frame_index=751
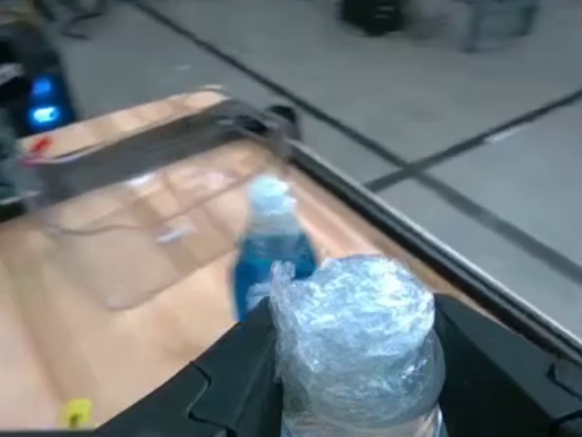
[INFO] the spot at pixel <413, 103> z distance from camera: 264 cm
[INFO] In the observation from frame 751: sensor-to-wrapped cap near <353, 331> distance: 9 cm
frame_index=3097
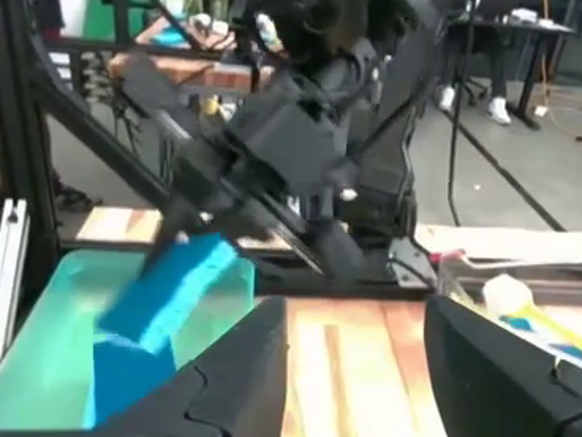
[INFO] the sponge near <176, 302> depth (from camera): 29 cm
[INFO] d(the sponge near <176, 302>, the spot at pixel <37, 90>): 30 cm
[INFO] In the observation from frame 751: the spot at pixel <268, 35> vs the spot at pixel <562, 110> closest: The spot at pixel <562, 110>
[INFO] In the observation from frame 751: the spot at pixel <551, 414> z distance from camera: 6 cm
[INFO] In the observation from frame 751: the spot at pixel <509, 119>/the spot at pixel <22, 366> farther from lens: The spot at pixel <509, 119>
